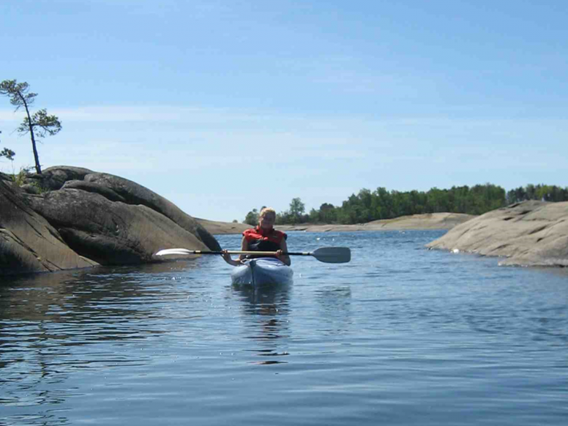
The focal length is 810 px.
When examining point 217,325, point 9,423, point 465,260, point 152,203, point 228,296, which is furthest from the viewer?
point 152,203

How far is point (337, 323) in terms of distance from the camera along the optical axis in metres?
10.9

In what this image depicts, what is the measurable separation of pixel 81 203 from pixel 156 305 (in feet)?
49.5

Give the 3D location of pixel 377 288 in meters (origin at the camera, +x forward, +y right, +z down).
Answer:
(17.08, 1.98, 1.59)

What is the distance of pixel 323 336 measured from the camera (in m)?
9.69

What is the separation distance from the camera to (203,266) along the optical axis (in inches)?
1124

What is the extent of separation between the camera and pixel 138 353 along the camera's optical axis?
8387mm

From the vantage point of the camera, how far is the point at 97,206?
28.3 metres

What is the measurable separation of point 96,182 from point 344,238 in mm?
47711

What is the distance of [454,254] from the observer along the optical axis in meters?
30.7

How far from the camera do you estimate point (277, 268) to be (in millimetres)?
16255

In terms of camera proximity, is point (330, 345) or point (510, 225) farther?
point (510, 225)

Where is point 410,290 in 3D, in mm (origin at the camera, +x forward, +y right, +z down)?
(16125, 2524, 1545)

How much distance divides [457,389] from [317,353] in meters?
2.23

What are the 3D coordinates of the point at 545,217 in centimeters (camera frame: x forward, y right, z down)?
(2697, 872, 14)

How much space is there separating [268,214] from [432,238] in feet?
170

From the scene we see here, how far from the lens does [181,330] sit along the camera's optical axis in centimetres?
1029

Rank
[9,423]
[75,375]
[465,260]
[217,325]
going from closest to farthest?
1. [9,423]
2. [75,375]
3. [217,325]
4. [465,260]

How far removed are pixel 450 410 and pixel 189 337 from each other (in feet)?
14.9

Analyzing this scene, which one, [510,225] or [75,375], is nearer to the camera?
[75,375]

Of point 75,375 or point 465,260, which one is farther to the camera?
point 465,260

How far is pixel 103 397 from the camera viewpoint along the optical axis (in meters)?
6.13

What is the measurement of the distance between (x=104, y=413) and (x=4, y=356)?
3.06 m
